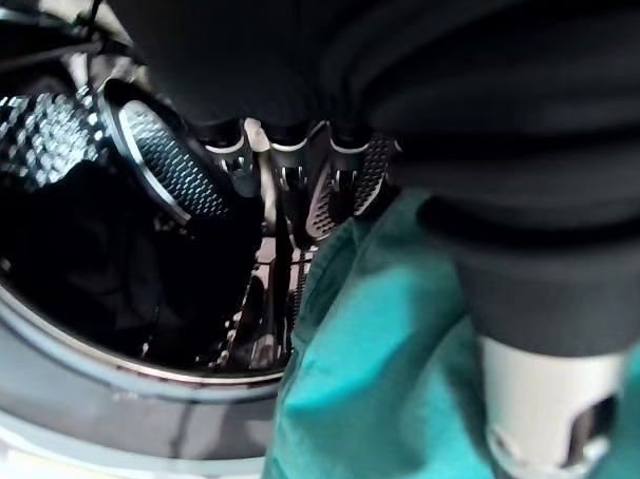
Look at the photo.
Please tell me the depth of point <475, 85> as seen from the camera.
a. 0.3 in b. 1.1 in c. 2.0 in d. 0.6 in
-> c
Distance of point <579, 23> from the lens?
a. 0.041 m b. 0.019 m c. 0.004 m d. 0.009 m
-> a
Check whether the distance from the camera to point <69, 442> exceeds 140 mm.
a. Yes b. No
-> a
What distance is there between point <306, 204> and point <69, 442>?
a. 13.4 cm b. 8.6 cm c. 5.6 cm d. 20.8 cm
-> d
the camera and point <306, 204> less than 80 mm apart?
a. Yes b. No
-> b
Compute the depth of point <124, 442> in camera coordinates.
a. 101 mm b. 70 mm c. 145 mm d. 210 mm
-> d
